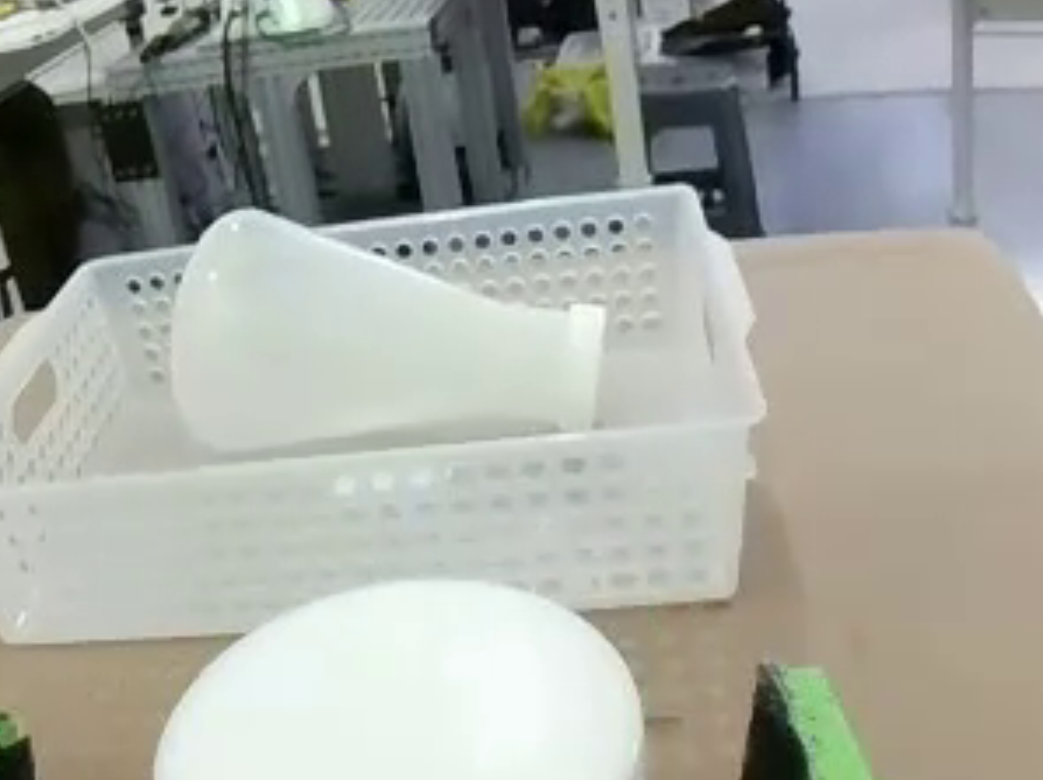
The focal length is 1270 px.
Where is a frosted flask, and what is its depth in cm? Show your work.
Location: (309, 344)
Endpoints: (173, 330), (603, 330)
Size in the image = 603 - 173 = 430 px
Physical size ≈ 16.7 cm
Depth = focal length * physical size / size in the image = 1270 * 16.7 / 430 = 49.3 cm
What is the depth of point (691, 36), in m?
3.534
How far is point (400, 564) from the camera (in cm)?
40.4
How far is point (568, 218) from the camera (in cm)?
54.0
